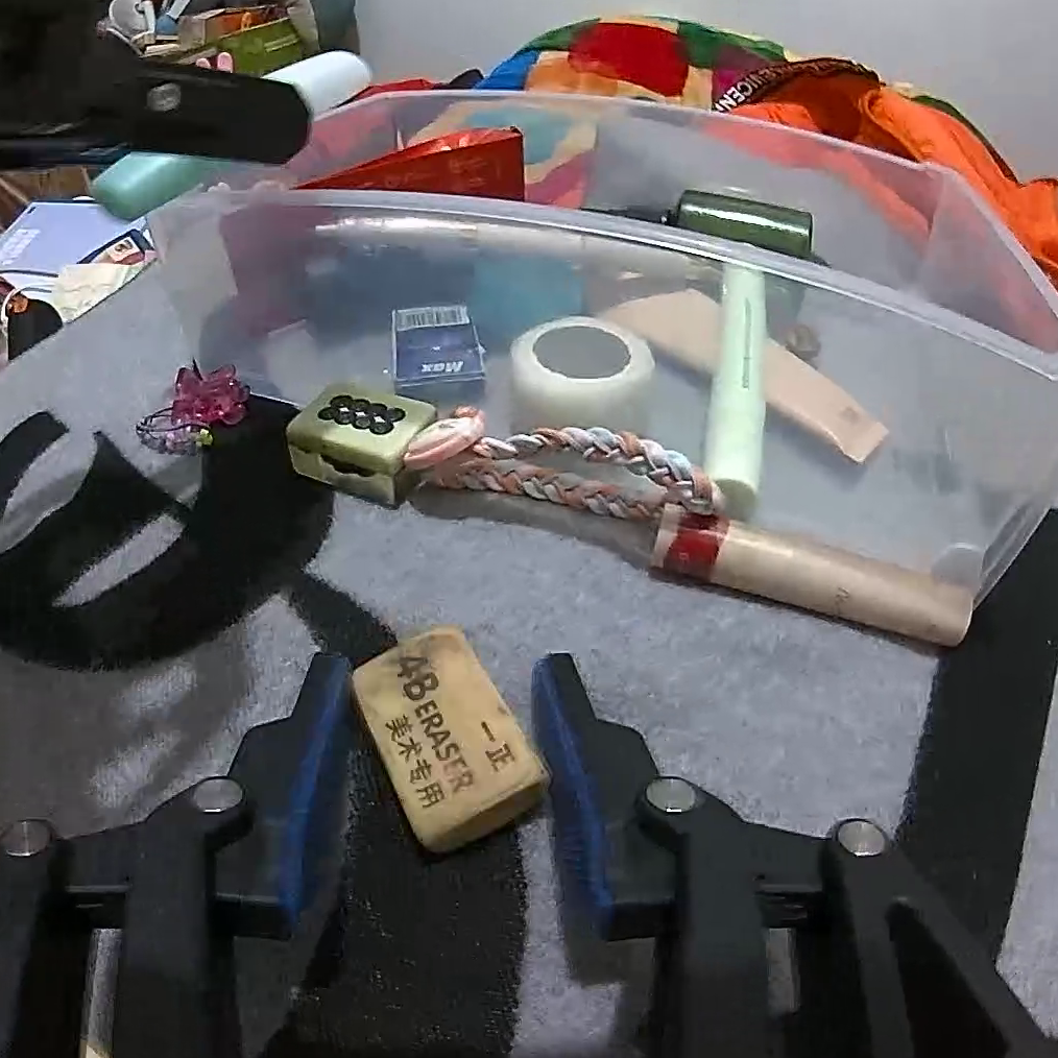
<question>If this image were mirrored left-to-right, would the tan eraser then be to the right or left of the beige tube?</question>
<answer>right</answer>
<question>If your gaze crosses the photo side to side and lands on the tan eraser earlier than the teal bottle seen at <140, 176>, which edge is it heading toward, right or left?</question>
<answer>left</answer>
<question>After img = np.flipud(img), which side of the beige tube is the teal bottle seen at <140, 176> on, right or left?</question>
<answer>left</answer>
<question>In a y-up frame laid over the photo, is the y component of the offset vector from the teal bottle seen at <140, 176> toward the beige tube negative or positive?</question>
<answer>negative</answer>
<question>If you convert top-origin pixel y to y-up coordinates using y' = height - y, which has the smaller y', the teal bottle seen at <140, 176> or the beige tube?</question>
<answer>the beige tube</answer>
